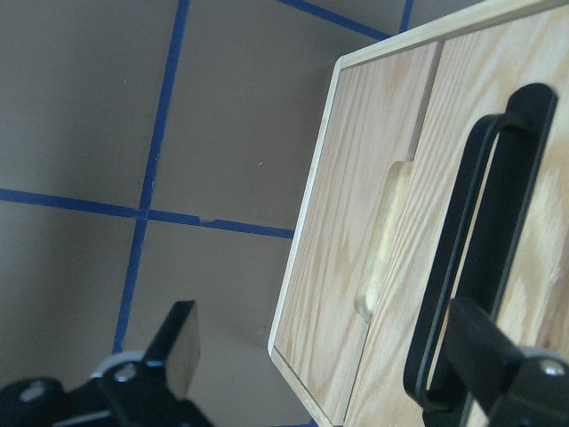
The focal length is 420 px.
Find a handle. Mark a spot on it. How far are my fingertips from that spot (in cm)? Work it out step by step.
Where the fingertips would meet: pixel (321, 313), depth ≈ 15.9 cm
Handle: pixel (522, 126), depth ≈ 21.8 cm
Forward = object depth - fingertip depth = 21.8 - 15.9 = 5.9 cm
Right of the fingertips ≈ 11.0 cm
Down from the fingertips ≈ -8.3 cm
Distance = √(forward² + right² + down²) = √(5.9² + 11.0² + (-8.3)²) = 15.0 cm
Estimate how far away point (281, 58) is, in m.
0.43
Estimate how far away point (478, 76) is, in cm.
26.4
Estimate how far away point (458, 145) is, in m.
0.27
